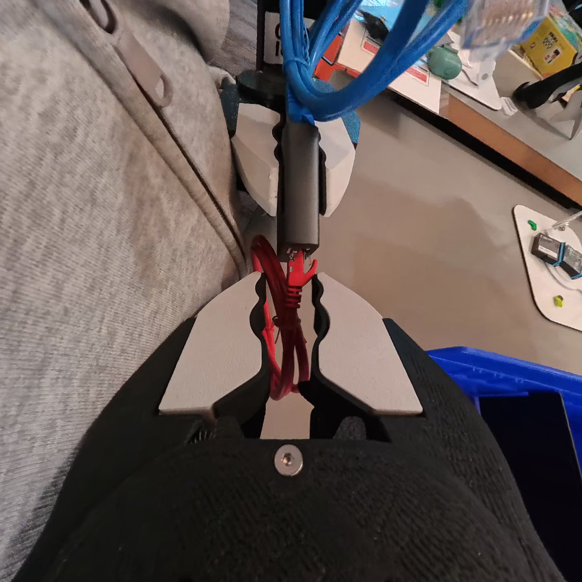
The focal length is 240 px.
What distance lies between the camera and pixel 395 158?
0.396 m

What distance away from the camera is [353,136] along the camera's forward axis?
0.494 feet

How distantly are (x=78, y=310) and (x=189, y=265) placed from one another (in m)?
0.043

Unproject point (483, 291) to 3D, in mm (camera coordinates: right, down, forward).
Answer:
(276, 1, 351)

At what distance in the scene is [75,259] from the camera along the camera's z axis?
60 mm

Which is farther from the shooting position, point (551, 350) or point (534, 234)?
point (534, 234)

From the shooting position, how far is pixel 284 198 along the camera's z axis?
0.116m

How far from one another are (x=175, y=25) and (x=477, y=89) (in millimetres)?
596

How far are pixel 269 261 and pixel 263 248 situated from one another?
1.0 cm

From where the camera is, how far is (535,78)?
604 mm

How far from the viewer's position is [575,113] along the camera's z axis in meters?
0.495

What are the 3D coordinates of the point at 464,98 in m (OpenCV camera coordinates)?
(0.307, -0.341, 0.432)

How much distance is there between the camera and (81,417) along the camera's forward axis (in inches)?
2.52

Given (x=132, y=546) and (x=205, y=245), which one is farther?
(x=205, y=245)

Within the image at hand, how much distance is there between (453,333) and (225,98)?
340mm

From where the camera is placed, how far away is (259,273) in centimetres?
12.3

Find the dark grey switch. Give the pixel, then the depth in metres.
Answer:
(299,185), 0.116 metres

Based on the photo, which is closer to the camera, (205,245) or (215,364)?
(215,364)
